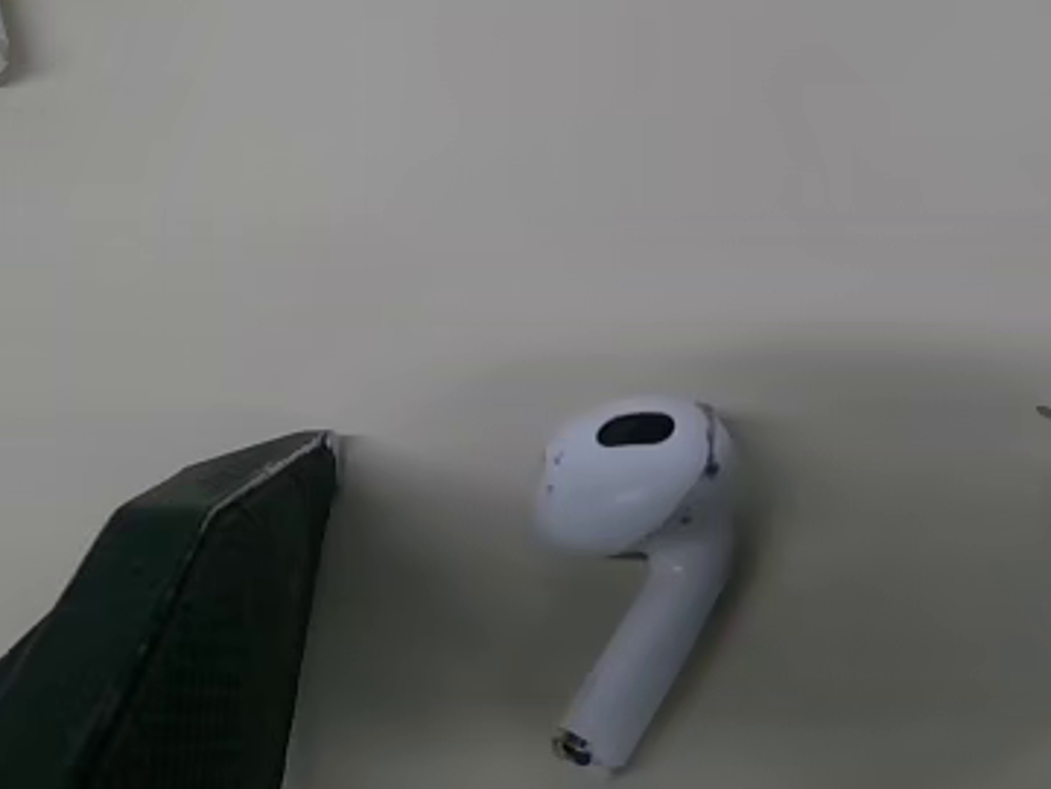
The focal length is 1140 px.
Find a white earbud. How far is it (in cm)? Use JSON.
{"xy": [637, 483], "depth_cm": 9.1}
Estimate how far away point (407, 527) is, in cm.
9.8
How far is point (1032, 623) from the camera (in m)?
0.096
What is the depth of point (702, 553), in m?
0.093
